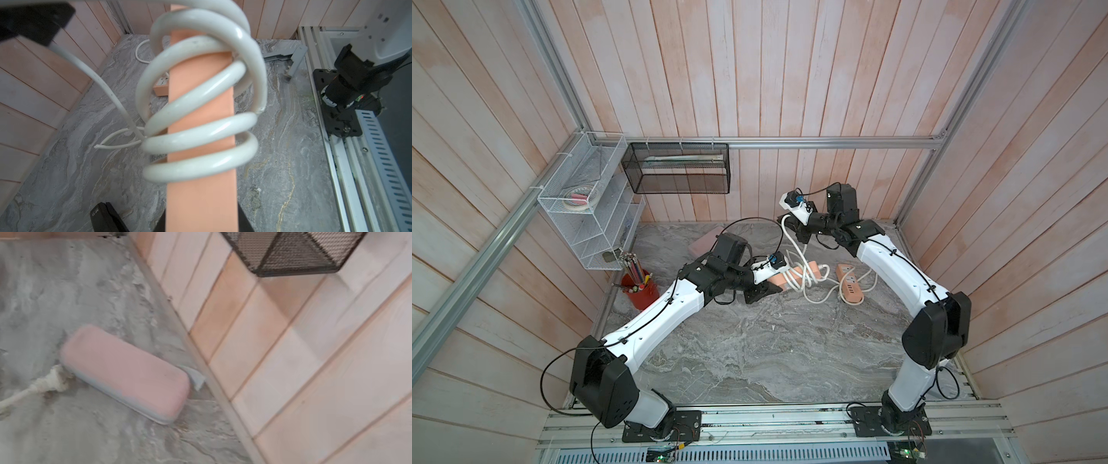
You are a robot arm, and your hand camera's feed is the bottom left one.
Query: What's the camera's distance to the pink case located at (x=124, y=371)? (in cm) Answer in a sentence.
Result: Looking through the camera, the pink case located at (x=124, y=371) is about 48.8 cm away.
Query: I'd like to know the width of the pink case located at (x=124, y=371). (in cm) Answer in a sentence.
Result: In reality, the pink case located at (x=124, y=371) is 7.2 cm wide.
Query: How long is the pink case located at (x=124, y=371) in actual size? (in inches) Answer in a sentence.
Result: From one end to the other, the pink case located at (x=124, y=371) is roughly 6.8 in.
